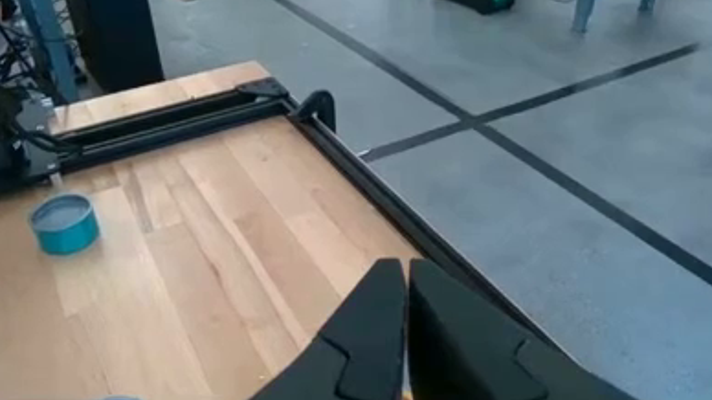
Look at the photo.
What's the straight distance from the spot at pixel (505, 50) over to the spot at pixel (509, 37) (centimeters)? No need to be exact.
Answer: The actual distance between the spot at pixel (505, 50) and the spot at pixel (509, 37) is close to 19 cm.
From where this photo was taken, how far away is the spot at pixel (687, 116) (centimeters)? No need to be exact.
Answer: The spot at pixel (687, 116) is at a depth of 264 cm.
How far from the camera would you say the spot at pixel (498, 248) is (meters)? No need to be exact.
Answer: From the lens, the spot at pixel (498, 248) is about 1.93 m away.
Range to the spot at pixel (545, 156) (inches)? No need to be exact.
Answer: From the lens, the spot at pixel (545, 156) is about 94 in away.
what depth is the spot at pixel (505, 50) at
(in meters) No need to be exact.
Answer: From the viewpoint of this photo, the spot at pixel (505, 50) is 3.22 m away.
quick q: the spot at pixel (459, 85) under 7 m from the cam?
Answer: Yes
